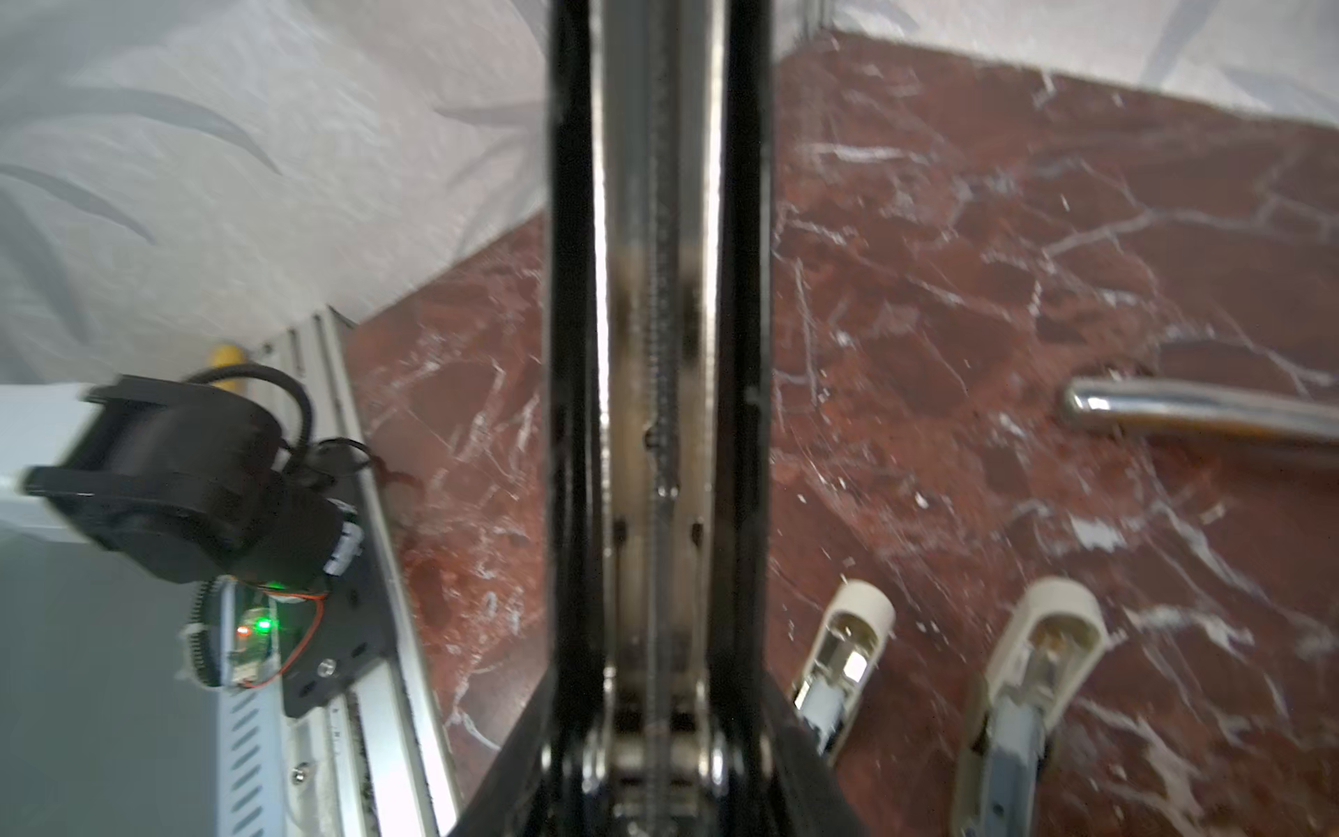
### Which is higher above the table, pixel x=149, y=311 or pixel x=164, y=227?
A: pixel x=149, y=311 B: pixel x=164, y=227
B: pixel x=164, y=227

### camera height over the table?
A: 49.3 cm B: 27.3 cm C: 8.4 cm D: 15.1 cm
B: 27.3 cm

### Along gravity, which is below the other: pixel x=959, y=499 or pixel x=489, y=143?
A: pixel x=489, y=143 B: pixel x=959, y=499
B: pixel x=959, y=499

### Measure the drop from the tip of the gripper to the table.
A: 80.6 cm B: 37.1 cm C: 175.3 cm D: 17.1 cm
D: 17.1 cm

